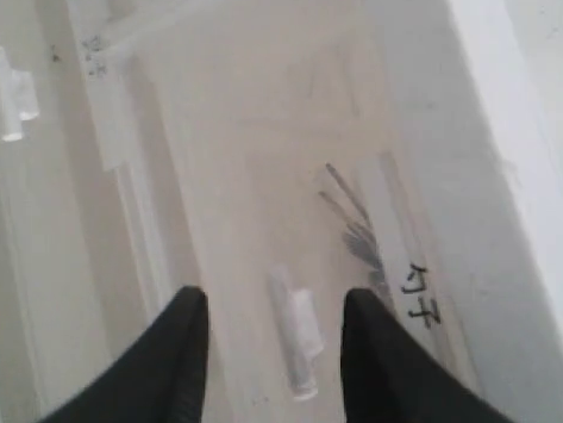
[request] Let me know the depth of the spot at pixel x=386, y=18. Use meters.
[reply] 0.130 meters
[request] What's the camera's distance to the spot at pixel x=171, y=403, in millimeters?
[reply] 83 millimeters
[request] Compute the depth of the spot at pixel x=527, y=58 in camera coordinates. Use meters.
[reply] 0.527 meters
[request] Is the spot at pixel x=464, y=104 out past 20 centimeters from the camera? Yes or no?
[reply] no
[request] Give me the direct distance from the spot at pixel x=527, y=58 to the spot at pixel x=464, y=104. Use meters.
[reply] 0.459 meters
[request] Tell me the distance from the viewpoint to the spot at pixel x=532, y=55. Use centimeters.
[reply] 52.5 centimeters
